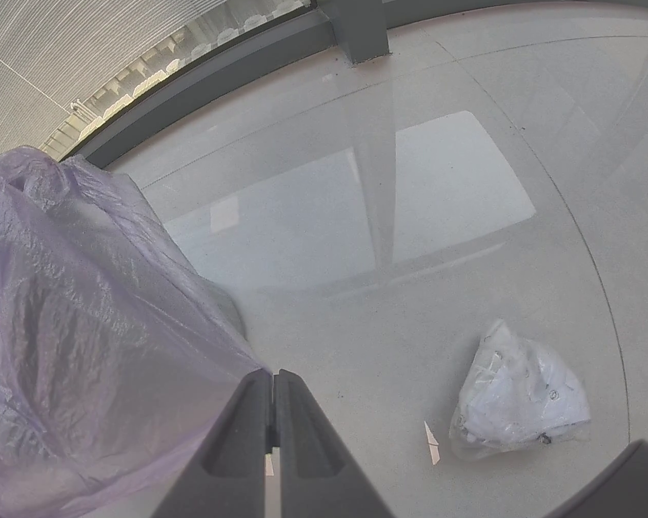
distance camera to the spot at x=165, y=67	39.2 centimeters
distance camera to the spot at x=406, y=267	26.6 centimeters
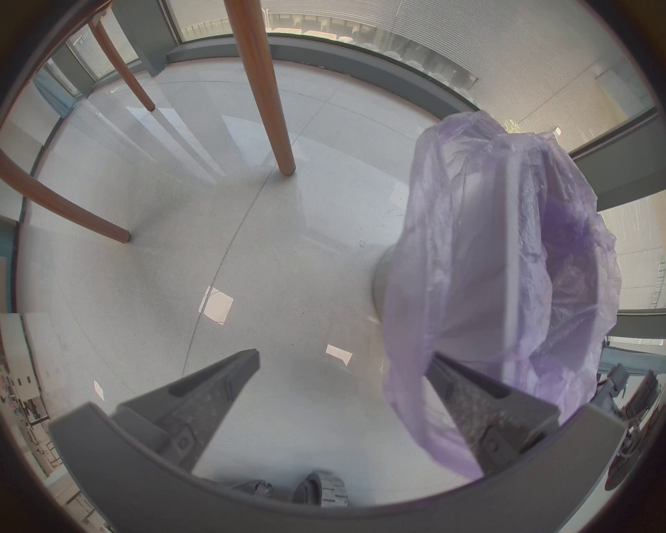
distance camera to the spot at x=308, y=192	28.4 centimeters
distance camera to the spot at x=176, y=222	25.8 centimeters
